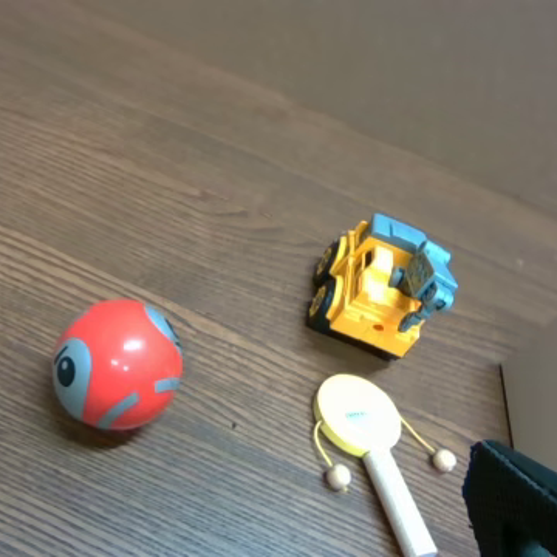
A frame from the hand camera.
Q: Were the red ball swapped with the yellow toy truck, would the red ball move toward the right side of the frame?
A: yes
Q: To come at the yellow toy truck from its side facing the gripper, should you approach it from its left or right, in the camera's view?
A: left
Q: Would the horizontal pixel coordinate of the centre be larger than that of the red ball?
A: yes
